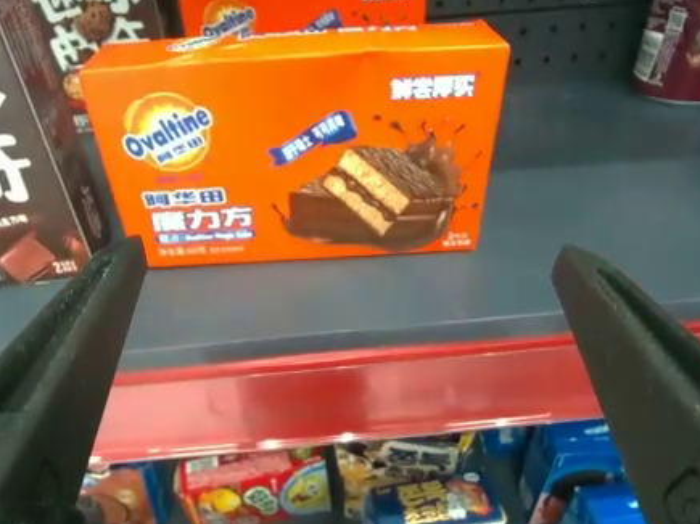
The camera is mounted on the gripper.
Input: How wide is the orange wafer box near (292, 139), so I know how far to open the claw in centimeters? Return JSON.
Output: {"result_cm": 10.4}
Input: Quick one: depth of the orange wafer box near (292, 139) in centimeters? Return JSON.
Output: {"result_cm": 22.8}
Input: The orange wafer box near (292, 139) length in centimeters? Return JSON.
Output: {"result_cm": 17.3}
